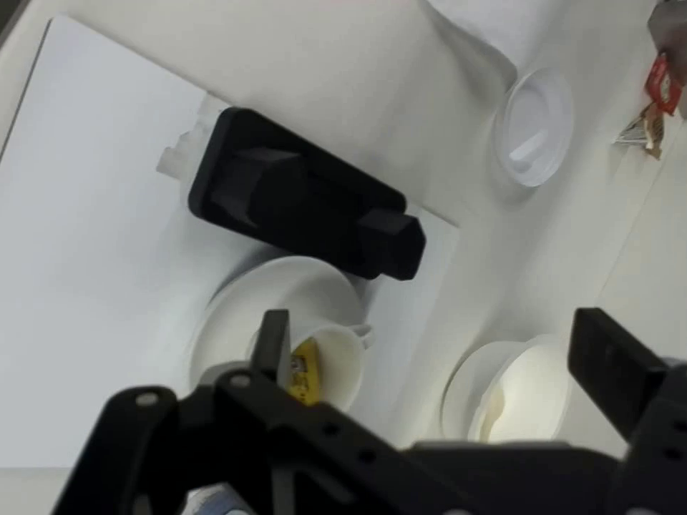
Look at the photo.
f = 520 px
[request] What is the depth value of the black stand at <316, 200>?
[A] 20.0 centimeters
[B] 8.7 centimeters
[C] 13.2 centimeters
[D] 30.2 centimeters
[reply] [D]
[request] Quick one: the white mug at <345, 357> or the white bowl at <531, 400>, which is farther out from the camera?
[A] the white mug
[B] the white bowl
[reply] [B]
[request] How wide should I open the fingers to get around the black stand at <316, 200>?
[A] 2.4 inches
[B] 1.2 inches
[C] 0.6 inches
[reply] [A]
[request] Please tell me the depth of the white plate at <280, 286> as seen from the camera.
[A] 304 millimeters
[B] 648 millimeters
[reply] [A]
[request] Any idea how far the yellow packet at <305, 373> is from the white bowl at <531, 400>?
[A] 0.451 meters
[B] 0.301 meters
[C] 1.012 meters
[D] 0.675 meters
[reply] [B]
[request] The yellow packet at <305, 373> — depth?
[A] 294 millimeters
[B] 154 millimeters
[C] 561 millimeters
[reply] [A]
